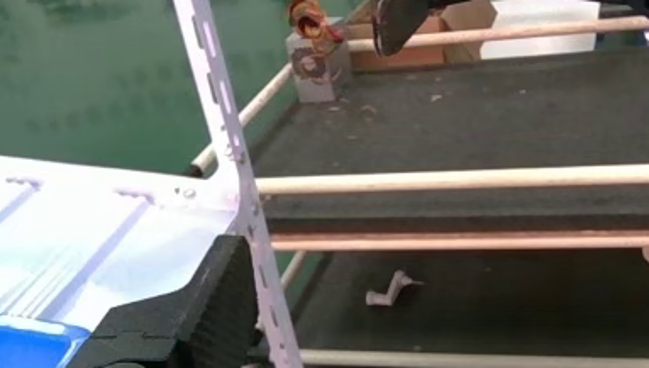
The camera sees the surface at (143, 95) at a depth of 4.37 metres.
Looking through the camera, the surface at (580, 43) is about 1.72 metres away.
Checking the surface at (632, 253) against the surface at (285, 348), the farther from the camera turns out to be the surface at (632, 253).
